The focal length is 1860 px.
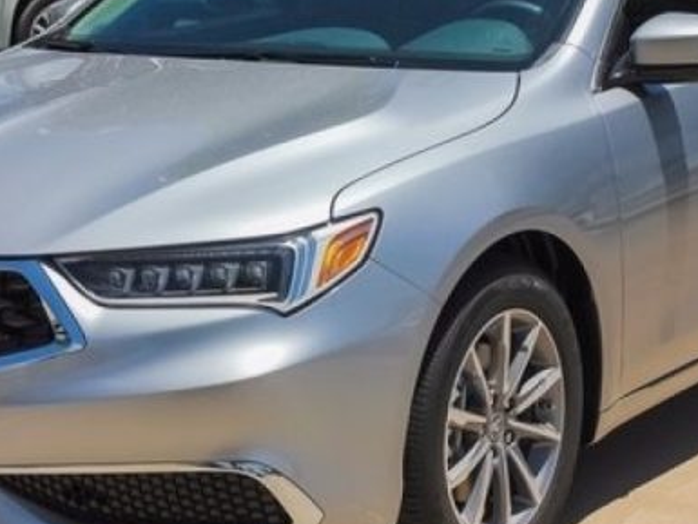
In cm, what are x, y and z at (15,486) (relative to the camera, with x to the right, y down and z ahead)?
(-67, 45, 375)

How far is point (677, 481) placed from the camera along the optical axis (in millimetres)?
5047

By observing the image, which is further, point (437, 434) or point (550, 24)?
point (550, 24)

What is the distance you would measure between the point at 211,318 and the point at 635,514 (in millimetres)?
1623

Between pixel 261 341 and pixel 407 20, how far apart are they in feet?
4.81

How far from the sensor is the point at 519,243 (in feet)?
14.1

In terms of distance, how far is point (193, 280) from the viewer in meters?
3.70

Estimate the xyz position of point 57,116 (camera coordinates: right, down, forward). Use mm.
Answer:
(-691, -343, 4392)

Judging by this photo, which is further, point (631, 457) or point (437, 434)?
point (631, 457)

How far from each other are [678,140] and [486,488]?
1.11 metres

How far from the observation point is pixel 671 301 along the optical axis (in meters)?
4.74

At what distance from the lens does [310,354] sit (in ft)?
12.1

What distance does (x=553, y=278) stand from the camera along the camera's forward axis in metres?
4.45

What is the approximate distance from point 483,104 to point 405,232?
0.57 m

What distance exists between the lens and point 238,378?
3.61 metres

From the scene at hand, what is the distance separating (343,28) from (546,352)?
1.10 m

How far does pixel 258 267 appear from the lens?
12.2ft

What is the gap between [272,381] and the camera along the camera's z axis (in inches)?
143

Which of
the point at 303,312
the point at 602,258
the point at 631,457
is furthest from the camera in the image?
the point at 631,457

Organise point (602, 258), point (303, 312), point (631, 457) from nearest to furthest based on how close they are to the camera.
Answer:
1. point (303, 312)
2. point (602, 258)
3. point (631, 457)

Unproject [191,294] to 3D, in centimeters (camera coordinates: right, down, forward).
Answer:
(-31, 6, 368)

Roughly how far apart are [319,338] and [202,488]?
1.28ft
